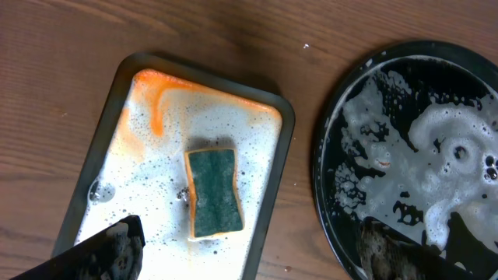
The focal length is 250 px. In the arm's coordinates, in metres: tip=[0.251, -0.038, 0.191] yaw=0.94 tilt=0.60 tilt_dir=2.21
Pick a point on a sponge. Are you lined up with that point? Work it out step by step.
Sponge: at (210, 162)
Going straight down, the gripper lands at: (217, 191)
Gap right in the image ≈ -0.007 m
Gap up in the image ≈ 0.028 m
Image right, in the arm's axes = (cos(yaw), sin(yaw)) = (cos(0.94), sin(0.94)) = (0.590, 0.808)
Image up, in the arm's axes = (-sin(yaw), cos(yaw)) = (-0.808, 0.590)
Move = gap right × image right + gap up × image up = -0.007 × (0.590, 0.808) + 0.028 × (-0.808, 0.590) = (-0.027, 0.011) m
Goal = tip + move = (0.251, -0.038) + (-0.027, 0.011) = (0.224, -0.027) m
Distance to move = √((-0.027)² + 0.011²) = 0.029 m
Lined up (within 0.02 m)? 0.029 ≥ 0.02, so no
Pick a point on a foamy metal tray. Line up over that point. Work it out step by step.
Foamy metal tray: at (142, 66)
Going straight down, the gripper lands at: (217, 191)
Gap right in the image ≈ -0.082 m
Gap up in the image ≈ 0.131 m
Image right, in the arm's axes = (cos(yaw), sin(yaw)) = (cos(0.94), sin(0.94)) = (0.590, 0.808)
Image up, in the arm's axes = (-sin(yaw), cos(yaw)) = (-0.808, 0.590)
Move = gap right × image right + gap up × image up = -0.082 × (0.590, 0.808) + 0.131 × (-0.808, 0.590) = (-0.154, 0.011) m
Goal = tip + move = (0.251, -0.038) + (-0.154, 0.011) = (0.097, -0.027) m
Distance to move = √((-0.154)² + 0.011²) = 0.154 m
Lined up before the move (within 0.02 m)? 0.154 ≥ 0.02, so no
